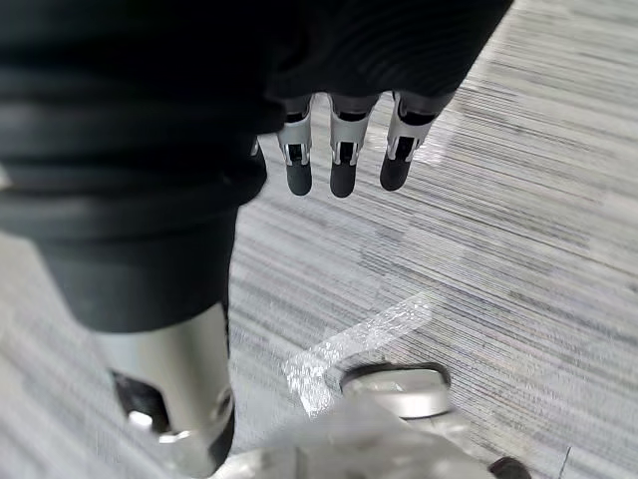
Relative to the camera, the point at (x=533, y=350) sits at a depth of 49.6 cm.
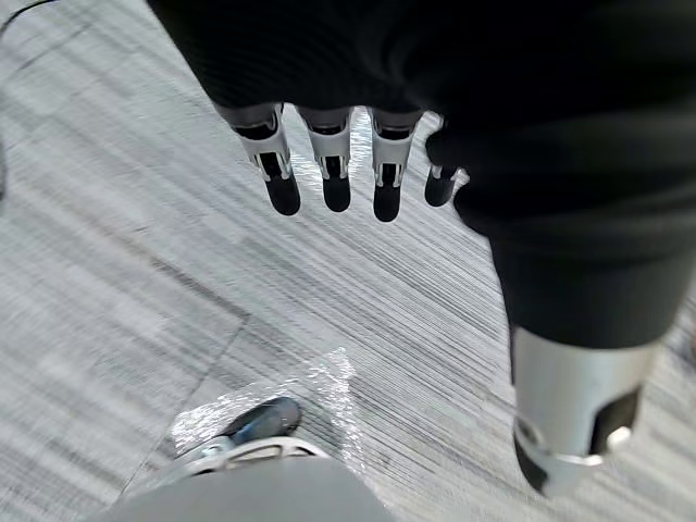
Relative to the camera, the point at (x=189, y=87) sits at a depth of 61.8 cm.
